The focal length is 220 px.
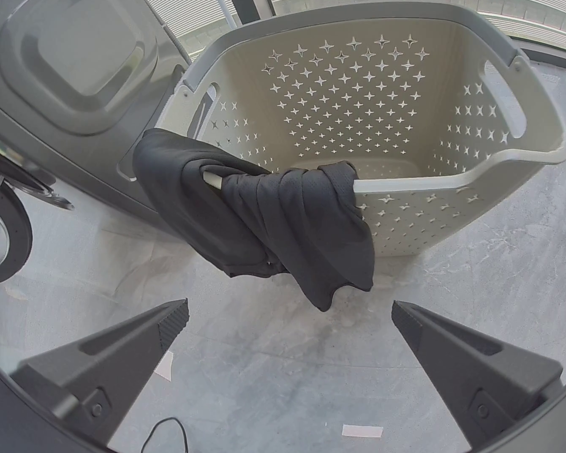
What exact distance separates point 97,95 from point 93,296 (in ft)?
2.358

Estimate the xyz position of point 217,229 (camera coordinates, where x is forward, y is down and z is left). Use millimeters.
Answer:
(203, 4, 61)

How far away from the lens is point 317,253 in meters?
0.208

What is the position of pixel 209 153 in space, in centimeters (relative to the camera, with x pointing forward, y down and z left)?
(17.3, -6.0, 6.3)

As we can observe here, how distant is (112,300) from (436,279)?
88.8cm

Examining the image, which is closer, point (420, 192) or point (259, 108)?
point (420, 192)

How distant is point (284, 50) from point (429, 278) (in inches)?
18.74

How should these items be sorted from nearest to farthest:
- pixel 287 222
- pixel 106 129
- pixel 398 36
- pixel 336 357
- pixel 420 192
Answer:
pixel 420 192 < pixel 287 222 < pixel 398 36 < pixel 106 129 < pixel 336 357

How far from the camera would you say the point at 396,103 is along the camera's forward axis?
12.48 inches

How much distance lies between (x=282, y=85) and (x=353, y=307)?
1.403 feet

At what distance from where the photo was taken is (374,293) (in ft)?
1.332

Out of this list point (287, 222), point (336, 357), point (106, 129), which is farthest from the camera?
point (336, 357)

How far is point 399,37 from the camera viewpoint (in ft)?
0.679

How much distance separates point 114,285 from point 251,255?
2.119 ft

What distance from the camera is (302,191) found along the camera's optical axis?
0.511 feet

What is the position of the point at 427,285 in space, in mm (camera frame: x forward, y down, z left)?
(377, 121, -276)

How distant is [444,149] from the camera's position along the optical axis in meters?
0.307

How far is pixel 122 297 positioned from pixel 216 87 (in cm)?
66.8

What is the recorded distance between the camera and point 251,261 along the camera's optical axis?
282 millimetres

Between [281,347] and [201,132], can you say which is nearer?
[201,132]

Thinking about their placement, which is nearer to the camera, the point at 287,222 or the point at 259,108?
the point at 287,222

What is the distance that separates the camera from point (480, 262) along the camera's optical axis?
0.351 m

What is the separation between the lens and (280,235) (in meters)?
0.191
